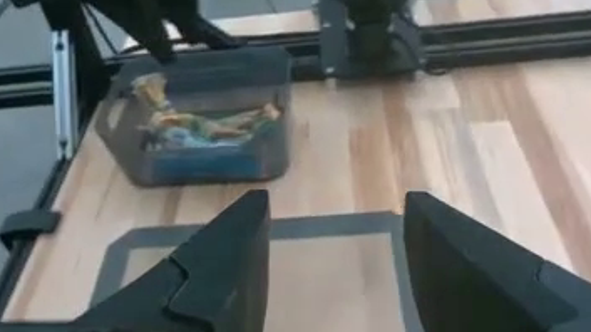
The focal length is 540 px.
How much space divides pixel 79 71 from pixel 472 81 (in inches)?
19.05

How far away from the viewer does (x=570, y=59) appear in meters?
0.658

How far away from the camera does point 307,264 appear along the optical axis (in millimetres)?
494

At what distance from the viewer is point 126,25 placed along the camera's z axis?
0.380 meters

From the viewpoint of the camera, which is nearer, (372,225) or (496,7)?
(372,225)

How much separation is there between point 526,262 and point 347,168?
0.498 metres

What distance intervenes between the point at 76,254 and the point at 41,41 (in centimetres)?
251.5

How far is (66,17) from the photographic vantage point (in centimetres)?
62.4

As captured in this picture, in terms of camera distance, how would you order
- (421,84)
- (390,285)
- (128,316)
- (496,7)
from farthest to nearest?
(496,7) → (421,84) → (390,285) → (128,316)

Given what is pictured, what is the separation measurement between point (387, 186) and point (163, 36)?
0.893 ft

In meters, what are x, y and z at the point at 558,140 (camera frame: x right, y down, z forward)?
(0.272, -0.027, 0.565)

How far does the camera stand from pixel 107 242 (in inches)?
21.19

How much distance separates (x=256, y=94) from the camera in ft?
1.969

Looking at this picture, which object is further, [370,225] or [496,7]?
[496,7]

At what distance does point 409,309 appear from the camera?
1.486ft

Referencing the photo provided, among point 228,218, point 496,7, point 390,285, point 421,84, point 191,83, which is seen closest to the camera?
point 228,218

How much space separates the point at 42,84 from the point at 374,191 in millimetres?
483

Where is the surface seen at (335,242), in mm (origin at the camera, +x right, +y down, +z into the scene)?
(37, 69, 509)

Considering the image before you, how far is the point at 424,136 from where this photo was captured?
593 millimetres

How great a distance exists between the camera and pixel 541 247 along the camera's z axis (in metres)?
0.479

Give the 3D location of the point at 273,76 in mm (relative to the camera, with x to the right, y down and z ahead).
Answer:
(-24, -98, 588)

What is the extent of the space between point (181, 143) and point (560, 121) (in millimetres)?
403

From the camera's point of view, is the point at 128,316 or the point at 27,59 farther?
the point at 27,59
